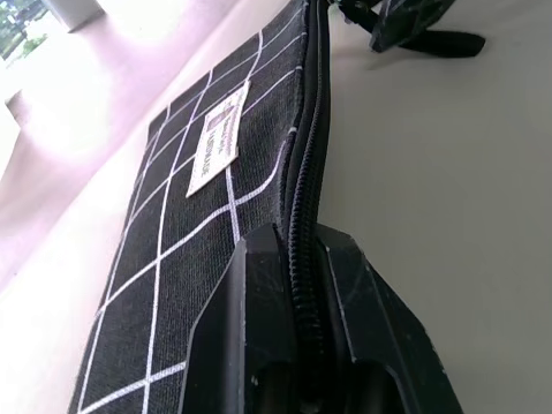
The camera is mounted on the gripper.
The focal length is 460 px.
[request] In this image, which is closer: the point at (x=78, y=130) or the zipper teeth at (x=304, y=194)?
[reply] zipper teeth at (x=304, y=194)
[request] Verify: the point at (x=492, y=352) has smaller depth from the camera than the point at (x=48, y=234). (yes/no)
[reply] Yes
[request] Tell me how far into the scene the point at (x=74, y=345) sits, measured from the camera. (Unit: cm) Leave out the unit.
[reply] 18.4
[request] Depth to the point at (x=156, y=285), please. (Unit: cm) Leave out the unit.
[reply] 13.8
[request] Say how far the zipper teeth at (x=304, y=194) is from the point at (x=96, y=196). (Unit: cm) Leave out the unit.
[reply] 20.4
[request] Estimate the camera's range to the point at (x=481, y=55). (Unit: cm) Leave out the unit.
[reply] 20.8
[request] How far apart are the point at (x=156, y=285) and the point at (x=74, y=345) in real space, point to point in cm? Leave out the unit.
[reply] 7.4
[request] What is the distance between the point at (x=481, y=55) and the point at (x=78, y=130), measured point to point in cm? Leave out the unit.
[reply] 28.9
